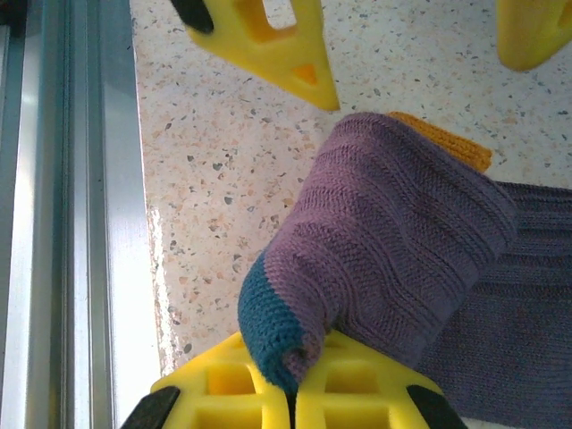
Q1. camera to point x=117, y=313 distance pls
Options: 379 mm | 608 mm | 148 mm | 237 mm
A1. 148 mm

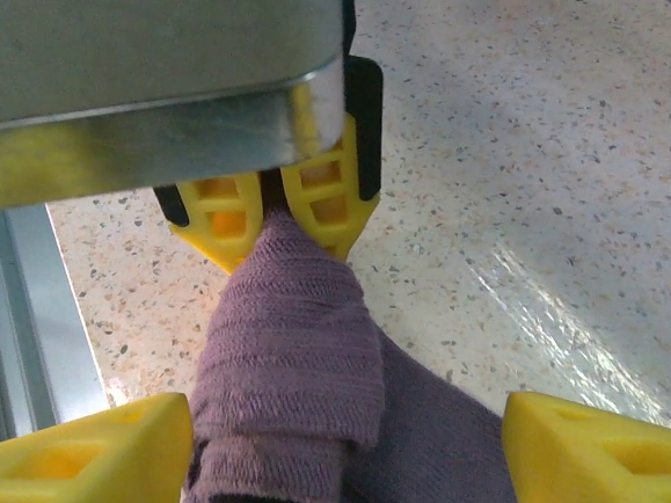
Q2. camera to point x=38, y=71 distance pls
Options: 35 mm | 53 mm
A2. 35 mm

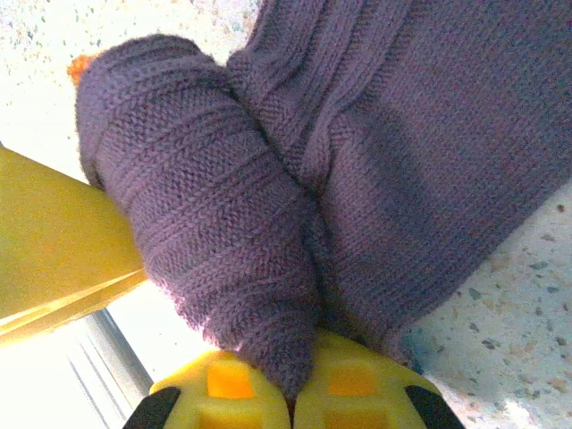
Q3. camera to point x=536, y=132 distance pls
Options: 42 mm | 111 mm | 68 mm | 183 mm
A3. 68 mm

